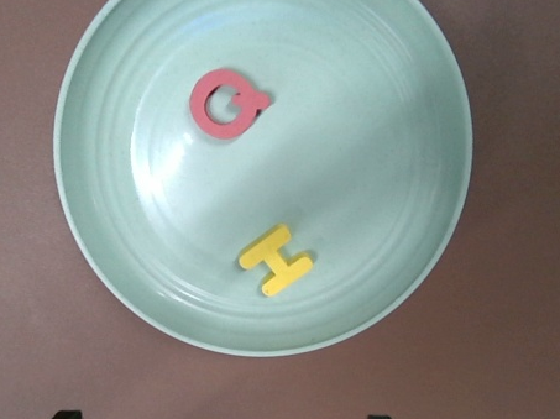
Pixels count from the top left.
Please work out how wide the pink Q-shaped letter located at (250,99) is. No need to be exact.
Answer: 3 cm
What is the depth value of the plate located at (349,167)?
a. 25 cm
b. 74 cm
c. 51 cm
d. 36 cm
Answer: a
